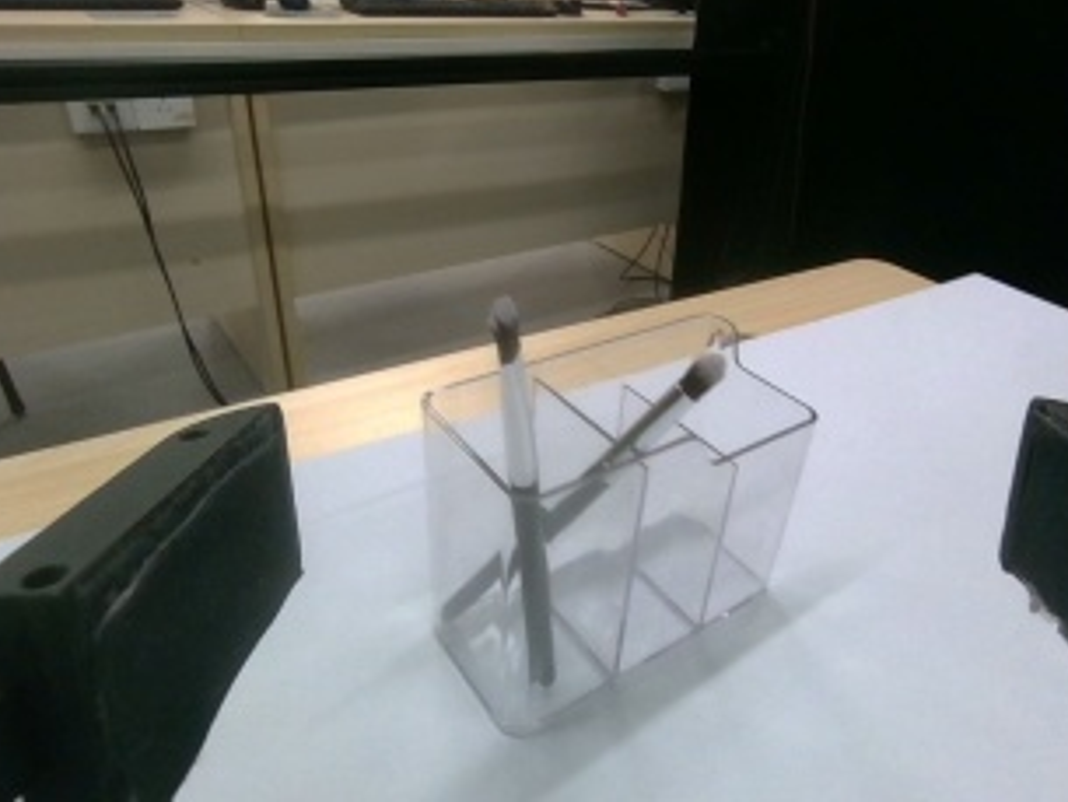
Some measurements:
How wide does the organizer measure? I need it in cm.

14.3

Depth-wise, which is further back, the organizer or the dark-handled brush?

organizer

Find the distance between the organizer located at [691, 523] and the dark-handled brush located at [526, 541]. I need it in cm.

6.8

